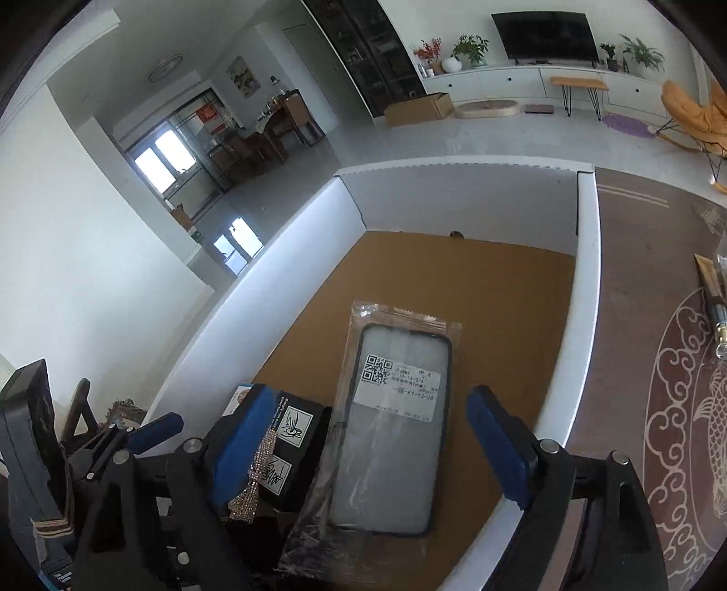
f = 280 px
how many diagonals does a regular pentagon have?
a regular pentagon has five diagonals.
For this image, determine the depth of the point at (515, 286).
0.231 meters
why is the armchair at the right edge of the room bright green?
it isn't green, the chair at the right edge is orange-tan.
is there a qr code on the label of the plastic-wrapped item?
yes, there is
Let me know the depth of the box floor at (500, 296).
0.234 meters
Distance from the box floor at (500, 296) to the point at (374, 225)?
0.204 meters
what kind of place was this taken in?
it looks like the inside of a home, with a living area that has a shiny, pale floor.
